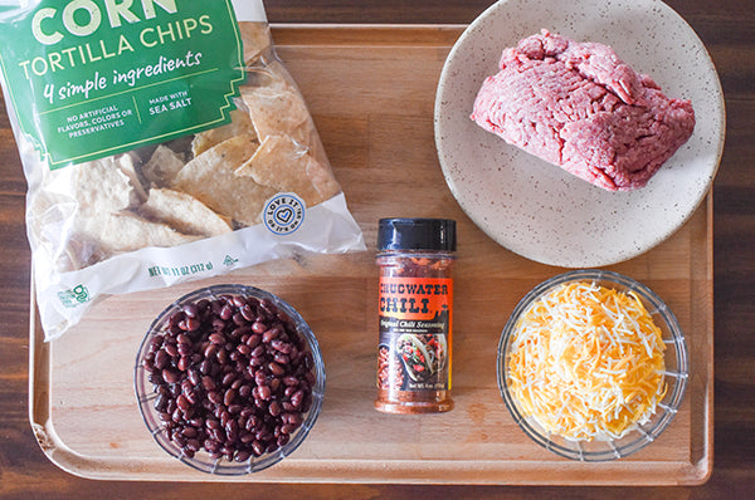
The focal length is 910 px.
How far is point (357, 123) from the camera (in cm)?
67.3
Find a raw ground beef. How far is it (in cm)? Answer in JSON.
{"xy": [583, 111], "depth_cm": 60.0}
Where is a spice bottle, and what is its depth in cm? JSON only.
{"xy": [415, 314], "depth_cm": 62.9}
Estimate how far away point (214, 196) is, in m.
0.618
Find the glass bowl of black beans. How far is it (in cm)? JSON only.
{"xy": [230, 378], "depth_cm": 61.7}
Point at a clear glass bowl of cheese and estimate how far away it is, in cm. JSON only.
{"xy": [593, 366], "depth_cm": 60.8}
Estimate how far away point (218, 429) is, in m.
0.617
